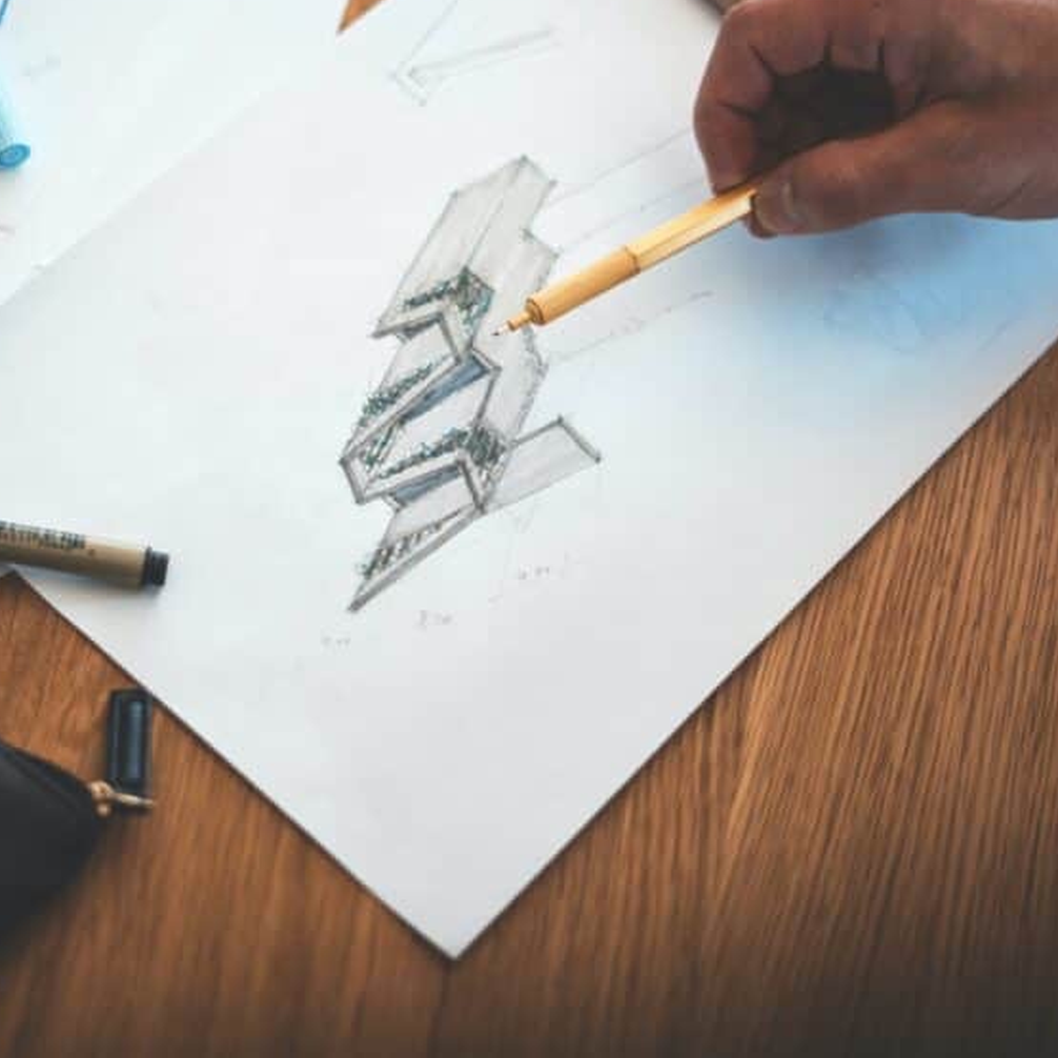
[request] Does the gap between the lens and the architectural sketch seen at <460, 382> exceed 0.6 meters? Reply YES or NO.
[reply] NO
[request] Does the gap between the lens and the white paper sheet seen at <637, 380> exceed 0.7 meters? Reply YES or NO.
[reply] NO
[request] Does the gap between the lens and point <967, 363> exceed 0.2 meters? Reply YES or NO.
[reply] YES
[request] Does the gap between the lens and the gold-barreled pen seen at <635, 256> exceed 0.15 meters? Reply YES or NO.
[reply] YES
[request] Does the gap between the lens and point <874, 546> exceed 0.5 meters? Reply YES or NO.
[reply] NO
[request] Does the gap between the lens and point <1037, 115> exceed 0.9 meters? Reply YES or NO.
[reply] NO
